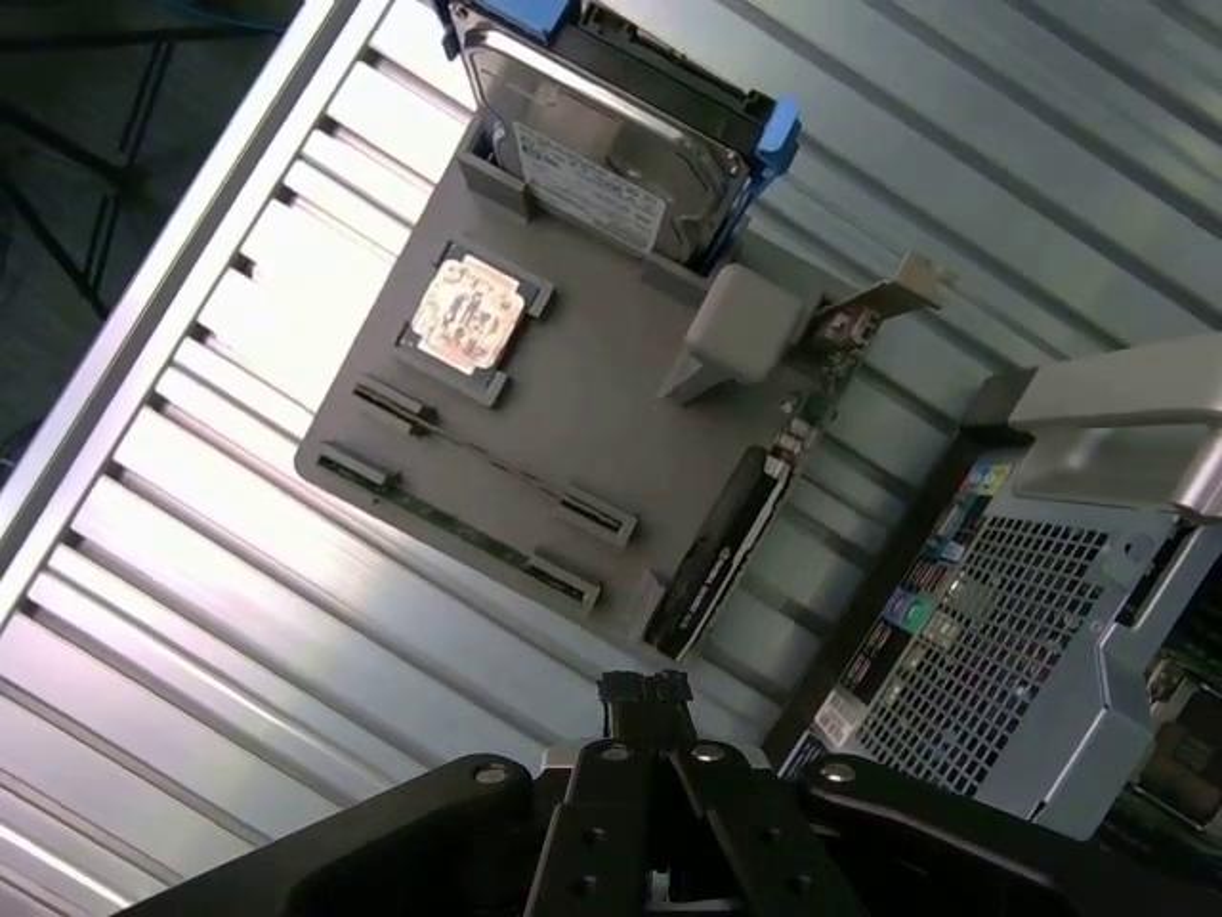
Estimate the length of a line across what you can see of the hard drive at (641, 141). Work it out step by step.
Actual size: about 10.9 cm
Edge pixels: (450, 45), (753, 198)
Apparent size = sqrt((753 - 450)^2 + (198 - 45)^2) = 339 px
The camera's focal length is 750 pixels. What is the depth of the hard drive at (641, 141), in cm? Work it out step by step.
Distance from the camera = focal length * actual size / apparent size = 750 * 10.9 / 339 = 24.1 cm
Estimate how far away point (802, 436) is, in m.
0.296
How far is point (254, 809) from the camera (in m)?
0.371
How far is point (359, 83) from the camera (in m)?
0.366
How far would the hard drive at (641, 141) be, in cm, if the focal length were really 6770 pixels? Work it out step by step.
Distance from the camera = focal length * actual size / apparent size = 6770 * 10.9 / 339 = 217.7 cm
